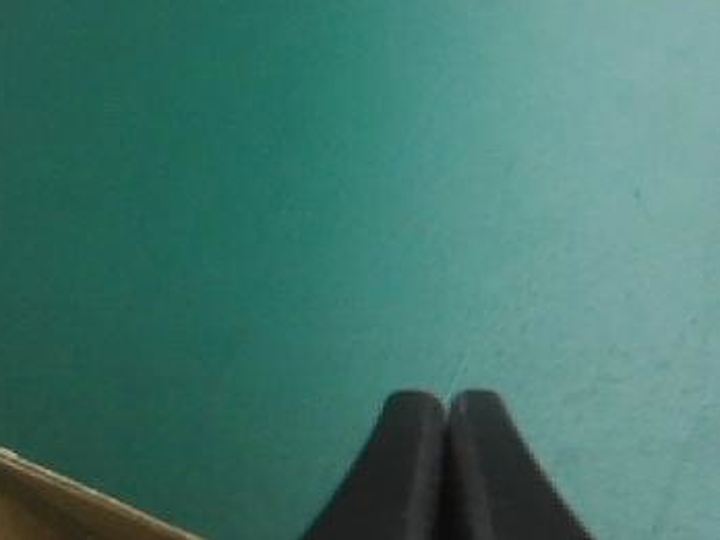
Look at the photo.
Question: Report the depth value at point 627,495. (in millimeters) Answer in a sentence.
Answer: From the viewpoint of this photo, point 627,495 is 342mm away.

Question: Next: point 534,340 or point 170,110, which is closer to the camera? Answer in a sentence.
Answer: Between point 534,340 and point 170,110, the one more in the foreground is point 534,340.

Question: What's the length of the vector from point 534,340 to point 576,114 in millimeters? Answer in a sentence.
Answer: The segment joining point 534,340 and point 576,114 has a length of 99mm.

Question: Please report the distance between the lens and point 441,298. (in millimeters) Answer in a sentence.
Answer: Point 441,298 is at a depth of 388mm.

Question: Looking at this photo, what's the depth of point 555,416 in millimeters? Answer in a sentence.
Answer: The camera sees point 555,416 at a depth of 359mm.

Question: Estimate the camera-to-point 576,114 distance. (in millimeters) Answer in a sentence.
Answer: The camera is separated from point 576,114 by 408mm.

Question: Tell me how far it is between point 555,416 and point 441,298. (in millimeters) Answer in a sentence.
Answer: Measured point to point, point 555,416 and point 441,298 are 62mm apart.

